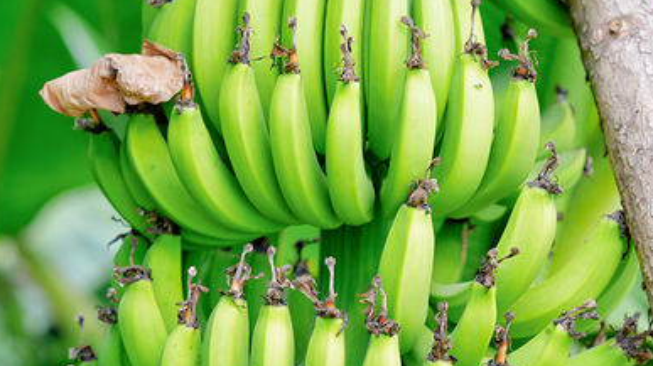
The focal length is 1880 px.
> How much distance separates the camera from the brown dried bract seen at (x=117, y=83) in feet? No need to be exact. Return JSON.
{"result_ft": 4}
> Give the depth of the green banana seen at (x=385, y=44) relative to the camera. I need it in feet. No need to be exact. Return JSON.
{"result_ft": 4}
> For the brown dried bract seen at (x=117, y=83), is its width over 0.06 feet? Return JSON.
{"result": true}
